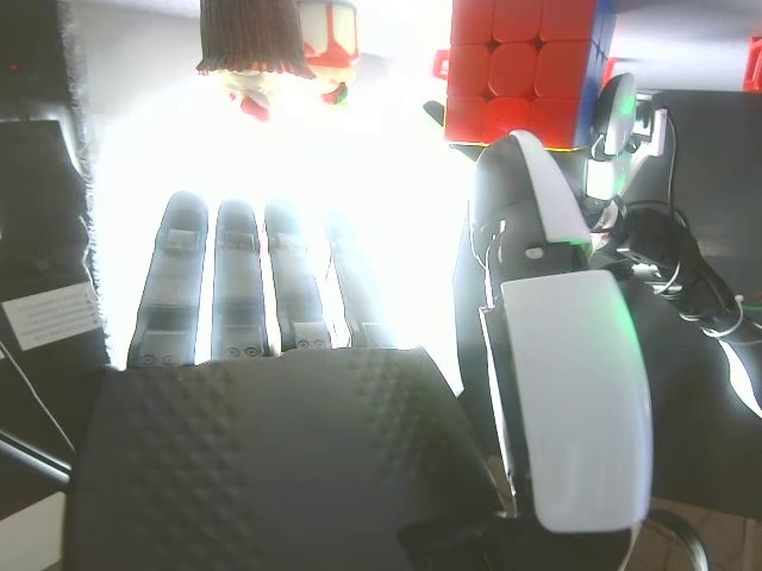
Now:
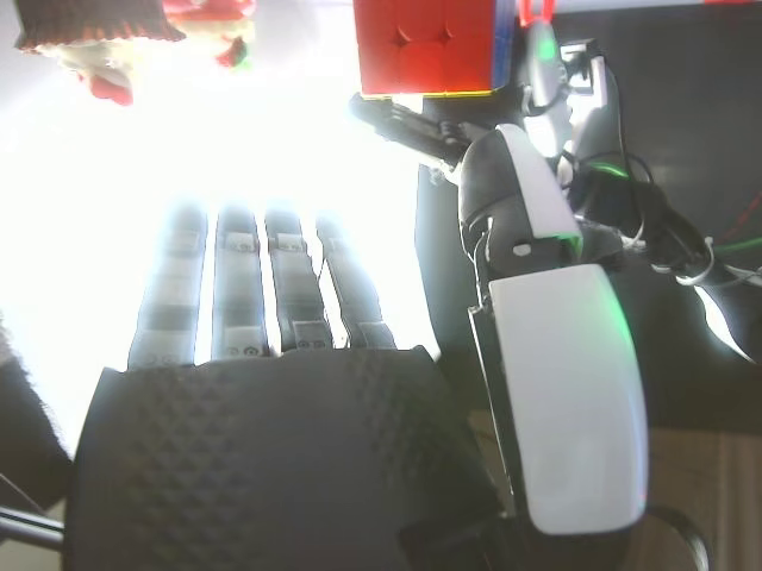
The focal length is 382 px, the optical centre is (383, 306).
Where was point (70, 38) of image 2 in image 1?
[242, 68]
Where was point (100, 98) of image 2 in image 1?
[245, 113]
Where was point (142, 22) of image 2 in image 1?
[292, 62]
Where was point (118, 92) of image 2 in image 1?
[259, 110]
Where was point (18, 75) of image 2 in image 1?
[156, 89]
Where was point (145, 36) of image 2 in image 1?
[293, 73]
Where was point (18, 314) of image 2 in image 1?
[113, 284]
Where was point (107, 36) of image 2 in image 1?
[269, 69]
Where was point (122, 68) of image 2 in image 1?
[267, 94]
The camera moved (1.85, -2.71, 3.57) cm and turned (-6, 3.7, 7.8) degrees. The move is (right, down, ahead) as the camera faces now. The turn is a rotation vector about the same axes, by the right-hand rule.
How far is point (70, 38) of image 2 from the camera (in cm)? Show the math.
Match in image 1: (242, 68)
Lens distortion: too large to triangulate
Estimated depth ≈ 13.6 cm
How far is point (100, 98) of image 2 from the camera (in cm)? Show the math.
Match in image 1: (245, 113)
Lens distortion: too large to triangulate
Estimated depth ≈ 16.1 cm
